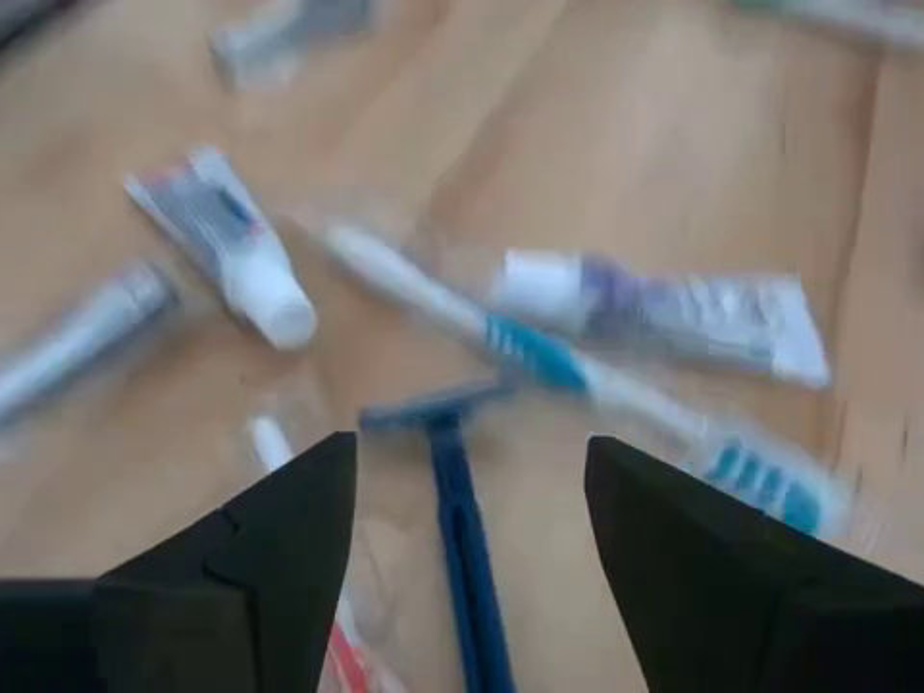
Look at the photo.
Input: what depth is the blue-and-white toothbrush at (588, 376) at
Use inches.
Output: 6.8 in
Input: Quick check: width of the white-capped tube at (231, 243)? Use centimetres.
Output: 2.4 cm
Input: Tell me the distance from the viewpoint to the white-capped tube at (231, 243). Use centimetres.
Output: 17.7 cm
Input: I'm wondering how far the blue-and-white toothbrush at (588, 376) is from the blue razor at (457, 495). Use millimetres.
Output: 49 mm
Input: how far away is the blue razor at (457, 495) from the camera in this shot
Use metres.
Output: 0.157 m
